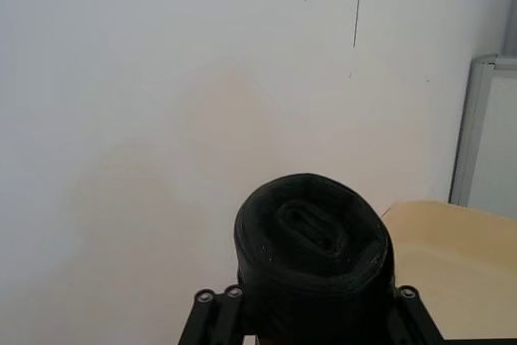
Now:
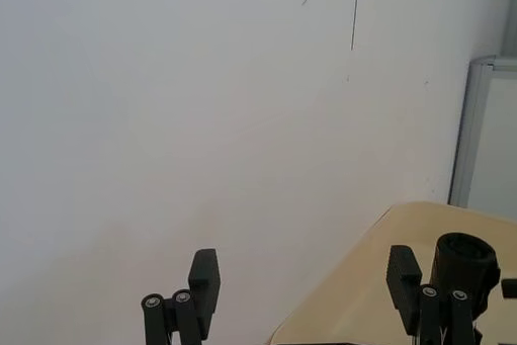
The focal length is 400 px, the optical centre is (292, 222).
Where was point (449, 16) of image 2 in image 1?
[451, 15]
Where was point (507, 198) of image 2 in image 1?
[508, 198]
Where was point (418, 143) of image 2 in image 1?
[419, 141]
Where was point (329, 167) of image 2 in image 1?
[331, 165]
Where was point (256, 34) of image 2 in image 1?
[259, 30]
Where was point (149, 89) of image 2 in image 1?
[152, 84]
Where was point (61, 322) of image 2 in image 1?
[63, 318]
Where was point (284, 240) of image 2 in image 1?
hidden
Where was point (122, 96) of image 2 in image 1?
[126, 90]
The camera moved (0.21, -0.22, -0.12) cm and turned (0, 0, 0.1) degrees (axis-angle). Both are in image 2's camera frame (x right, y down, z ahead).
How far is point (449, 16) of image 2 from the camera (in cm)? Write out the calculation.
Same point in image 1: (451, 15)
Lens distortion: small
With the camera's turn undone = (451, 15) rotated by (0, 0, -0.1) degrees = (451, 15)
Disparity in x = 451 − 449 = 2 px, too small to triangulate
Estimated depth ≈ 57.4 cm
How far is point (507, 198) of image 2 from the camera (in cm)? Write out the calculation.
Same point in image 1: (508, 198)
Lens distortion: small
With the camera's turn undone = (508, 198) rotated by (0, 0, -0.1) degrees = (508, 198)
Disparity in x = 508 − 507 = 1 px, too small to triangulate
Estimated depth ≈ 86.4 cm
